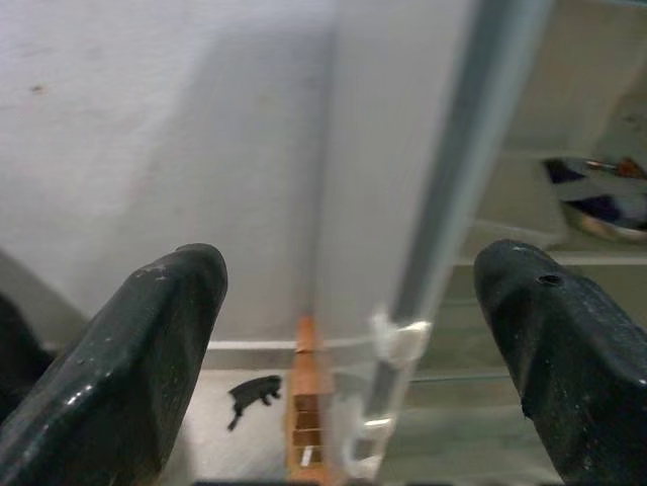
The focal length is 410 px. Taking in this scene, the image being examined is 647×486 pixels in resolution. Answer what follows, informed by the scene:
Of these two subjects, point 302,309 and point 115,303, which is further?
point 302,309

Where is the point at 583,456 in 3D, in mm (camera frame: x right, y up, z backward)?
(41, -33, -65)

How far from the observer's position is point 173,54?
0.57 meters

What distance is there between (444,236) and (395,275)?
0.210 feet

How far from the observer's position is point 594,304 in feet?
0.22

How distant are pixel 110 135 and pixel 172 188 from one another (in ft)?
0.40

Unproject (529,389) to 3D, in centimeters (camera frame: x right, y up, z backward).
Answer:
(3.9, -2.8, -8.0)

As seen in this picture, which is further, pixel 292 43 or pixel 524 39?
pixel 292 43

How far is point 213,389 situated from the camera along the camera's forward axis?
3.035ft

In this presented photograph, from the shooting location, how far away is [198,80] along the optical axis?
1.944 feet

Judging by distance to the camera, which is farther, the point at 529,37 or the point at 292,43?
the point at 292,43

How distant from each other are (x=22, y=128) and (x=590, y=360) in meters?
0.77

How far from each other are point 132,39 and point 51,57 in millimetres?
116

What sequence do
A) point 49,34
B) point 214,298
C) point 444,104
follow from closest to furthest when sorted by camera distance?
point 214,298 → point 444,104 → point 49,34

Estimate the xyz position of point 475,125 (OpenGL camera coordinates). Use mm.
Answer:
(71, 57, -195)

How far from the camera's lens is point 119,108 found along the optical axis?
0.61 m

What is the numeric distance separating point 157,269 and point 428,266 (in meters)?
0.20

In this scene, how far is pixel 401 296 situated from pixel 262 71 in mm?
442

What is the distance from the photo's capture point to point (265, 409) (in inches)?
35.60

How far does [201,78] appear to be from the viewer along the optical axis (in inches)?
23.27

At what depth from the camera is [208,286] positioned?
91mm

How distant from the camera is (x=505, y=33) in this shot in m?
0.17

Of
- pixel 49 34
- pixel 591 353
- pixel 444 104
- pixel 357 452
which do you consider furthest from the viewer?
pixel 49 34
